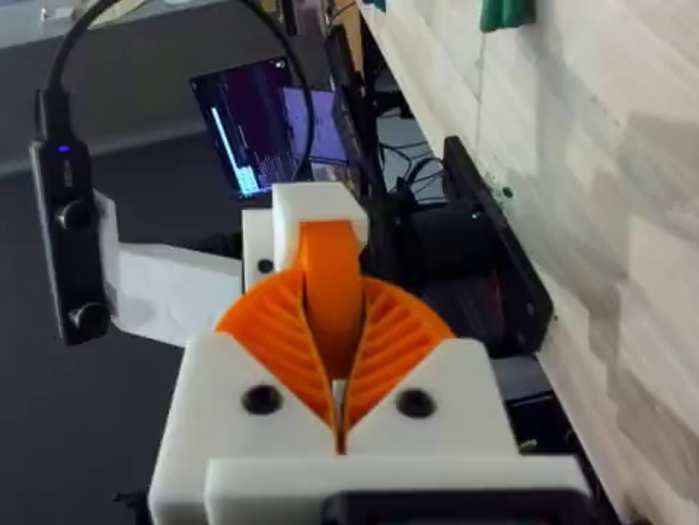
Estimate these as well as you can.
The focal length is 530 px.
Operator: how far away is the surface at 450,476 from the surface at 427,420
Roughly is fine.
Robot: 24mm
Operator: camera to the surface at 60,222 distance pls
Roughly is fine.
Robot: 288mm
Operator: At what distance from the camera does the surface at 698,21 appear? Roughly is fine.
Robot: 198mm
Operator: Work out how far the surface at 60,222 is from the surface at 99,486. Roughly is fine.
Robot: 2419mm
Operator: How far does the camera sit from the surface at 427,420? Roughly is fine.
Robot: 130mm
